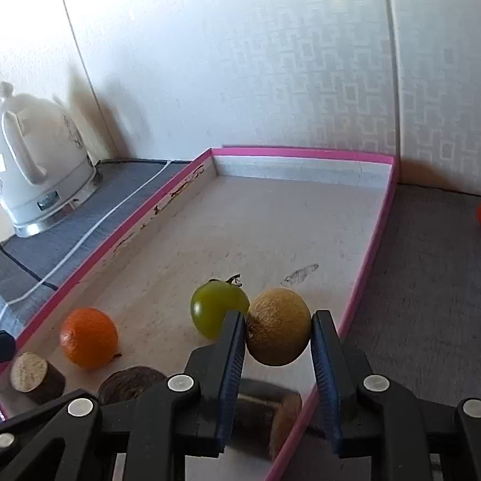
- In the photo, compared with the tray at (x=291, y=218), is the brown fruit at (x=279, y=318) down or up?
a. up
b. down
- b
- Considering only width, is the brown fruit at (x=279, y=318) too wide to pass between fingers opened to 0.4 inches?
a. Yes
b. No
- a
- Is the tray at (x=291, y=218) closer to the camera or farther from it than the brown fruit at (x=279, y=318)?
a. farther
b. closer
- a
